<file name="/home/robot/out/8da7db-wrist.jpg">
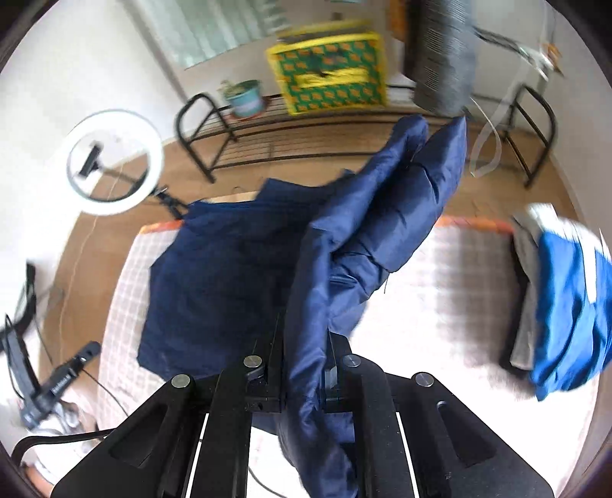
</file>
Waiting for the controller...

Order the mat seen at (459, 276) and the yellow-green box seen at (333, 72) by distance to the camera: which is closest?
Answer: the mat
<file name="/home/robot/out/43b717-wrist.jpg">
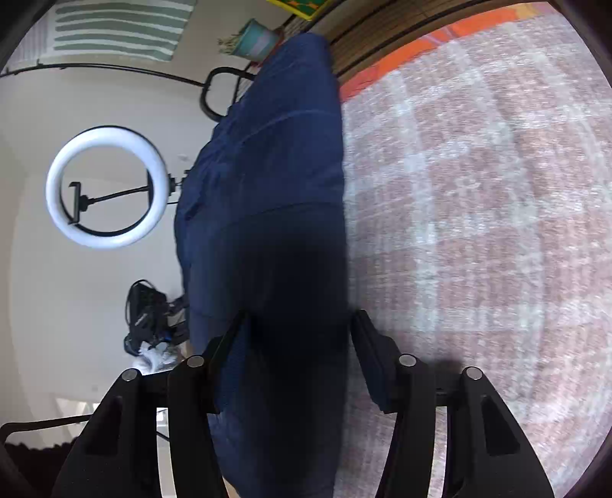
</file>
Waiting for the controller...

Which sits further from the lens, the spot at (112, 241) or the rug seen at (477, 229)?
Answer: the spot at (112, 241)
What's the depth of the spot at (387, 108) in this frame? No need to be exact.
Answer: 103 mm
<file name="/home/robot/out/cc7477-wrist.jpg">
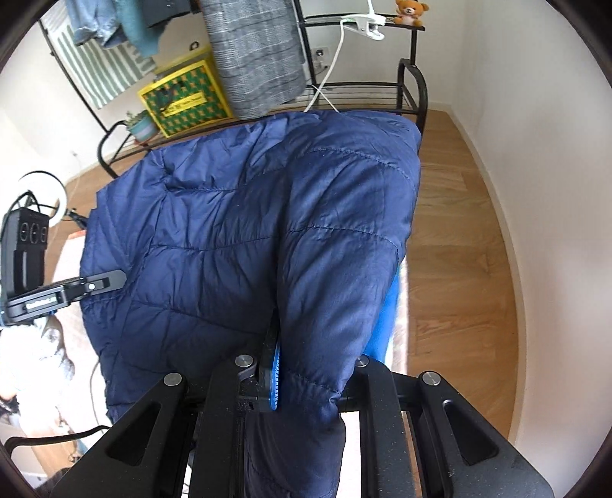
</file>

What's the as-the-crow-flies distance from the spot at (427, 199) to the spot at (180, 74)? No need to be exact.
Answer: 982 mm
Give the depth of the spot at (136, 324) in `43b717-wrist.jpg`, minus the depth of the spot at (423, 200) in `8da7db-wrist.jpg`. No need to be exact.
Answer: 199 mm
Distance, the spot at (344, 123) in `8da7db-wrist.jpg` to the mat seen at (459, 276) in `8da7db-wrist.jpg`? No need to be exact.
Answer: 887 mm
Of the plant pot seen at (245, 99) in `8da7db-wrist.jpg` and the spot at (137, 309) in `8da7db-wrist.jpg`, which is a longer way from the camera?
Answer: the plant pot seen at (245, 99) in `8da7db-wrist.jpg`
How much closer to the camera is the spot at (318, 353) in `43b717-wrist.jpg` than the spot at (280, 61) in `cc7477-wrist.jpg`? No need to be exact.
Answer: 330 mm
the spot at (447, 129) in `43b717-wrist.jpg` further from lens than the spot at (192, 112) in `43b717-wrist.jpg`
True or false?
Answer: false
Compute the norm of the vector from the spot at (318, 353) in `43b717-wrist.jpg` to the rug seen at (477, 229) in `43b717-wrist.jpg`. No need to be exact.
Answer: 92 mm
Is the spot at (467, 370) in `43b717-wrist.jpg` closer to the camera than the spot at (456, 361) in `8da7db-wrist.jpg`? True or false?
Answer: true
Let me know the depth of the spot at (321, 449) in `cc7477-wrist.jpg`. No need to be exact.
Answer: 69 mm
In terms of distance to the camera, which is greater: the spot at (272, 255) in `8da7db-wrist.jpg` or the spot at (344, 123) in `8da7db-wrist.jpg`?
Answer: the spot at (344, 123) in `8da7db-wrist.jpg`
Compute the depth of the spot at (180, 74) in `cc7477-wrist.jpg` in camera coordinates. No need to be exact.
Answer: 508 mm
